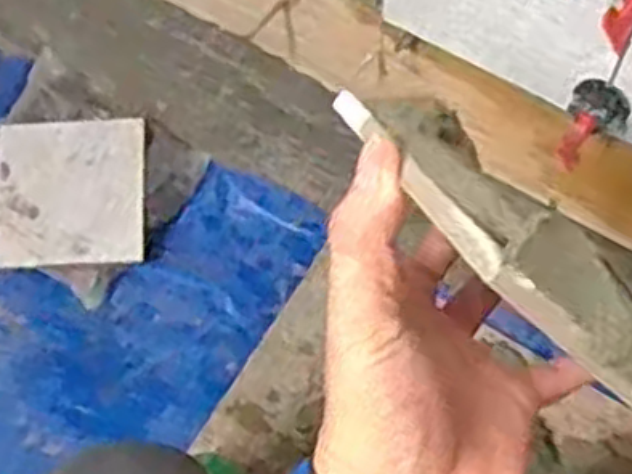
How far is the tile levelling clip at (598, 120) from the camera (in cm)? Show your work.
Opposite edges: (599, 79), (571, 169)
True size ≈ 5.4 cm
Size in the image = √((599 − 571)² + (169 − 79)²) = 94 px
Focal length ≈ 1000 px
Distance = focal length × true size / size in the image = 1000 × 5.4 / 94 = 57.4 cm
